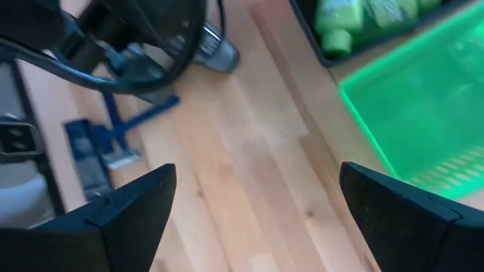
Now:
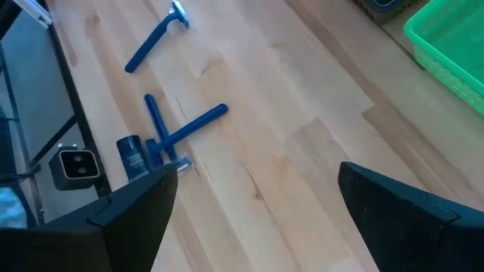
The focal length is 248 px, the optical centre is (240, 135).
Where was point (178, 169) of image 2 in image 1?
[128, 159]
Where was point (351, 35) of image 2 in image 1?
[302, 67]
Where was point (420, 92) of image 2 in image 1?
[344, 130]
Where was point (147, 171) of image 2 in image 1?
[94, 157]
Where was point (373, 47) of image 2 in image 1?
[318, 83]
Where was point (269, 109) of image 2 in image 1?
[221, 118]
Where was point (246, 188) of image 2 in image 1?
[191, 186]
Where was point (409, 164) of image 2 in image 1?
[324, 186]
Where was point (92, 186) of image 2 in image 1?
[28, 161]
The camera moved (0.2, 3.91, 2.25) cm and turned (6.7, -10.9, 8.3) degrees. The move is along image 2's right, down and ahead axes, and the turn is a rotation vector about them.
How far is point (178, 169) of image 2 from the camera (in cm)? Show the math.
Match in image 1: (128, 159)
Lens distortion: small
Corrected for the turn = (128, 159) rotated by (-6.7, 10.9, -8.3) degrees = (185, 198)
Shift in y = 198 − 169 = 29 px
Pixels from centre = 198 − 135 = 63 px
Depth = (focal length × move down − pixels from centre × move ahead) ÷ shift = (248 × 3.91 − 63 × 2.25) ÷ 29 = (969.68 − 141.75) ÷ 29 = 827.93 ÷ 29 = 28.5 cm
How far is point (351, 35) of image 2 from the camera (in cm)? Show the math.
Match in image 1: (302, 67)
Lens distortion: small
Corrected for the turn = (302, 67) rotated by (-6.7, 10.9, -8.3) degrees = (344, 82)
Shift in y = 82 − 35 = 47 px
Pixels from centre = 82 − 135 = -53 px
Depth = (focal length × move down − pixels from centre × move ahead) ÷ shift = (248 × 3.91 − (-53) × 2.25) ÷ 47 = (969.68 − (-119.25)) ÷ 47 = 1088.93 ÷ 47 = 23.2 cm
